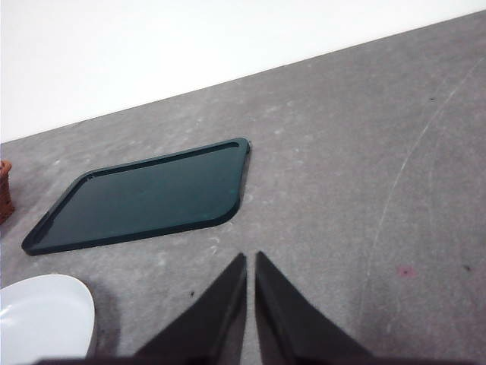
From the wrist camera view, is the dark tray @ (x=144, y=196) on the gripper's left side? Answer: Yes.
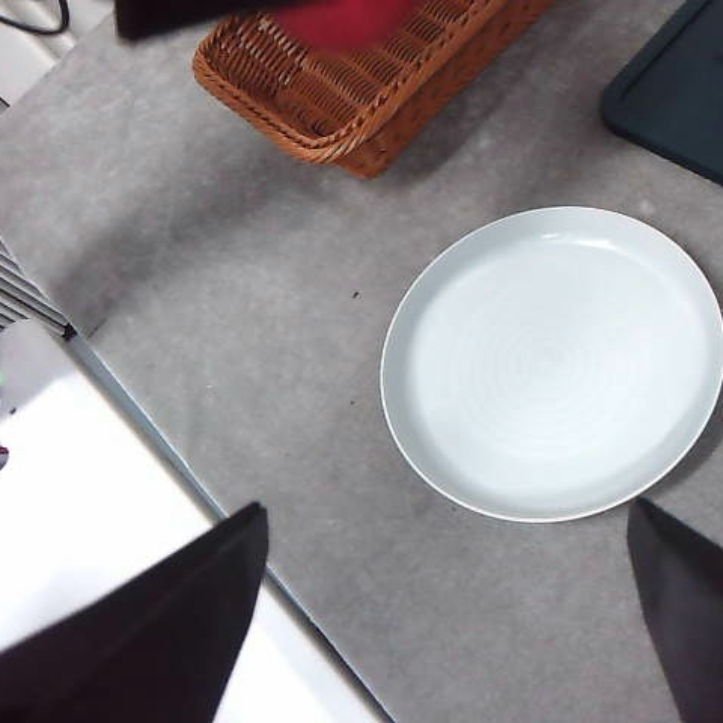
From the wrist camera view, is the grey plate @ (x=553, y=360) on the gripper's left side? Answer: No.
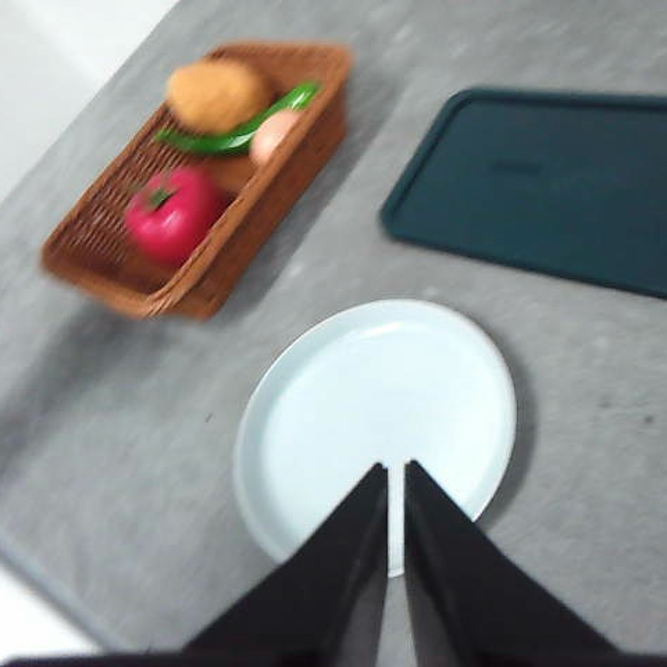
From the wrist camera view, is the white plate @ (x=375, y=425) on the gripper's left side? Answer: Yes.
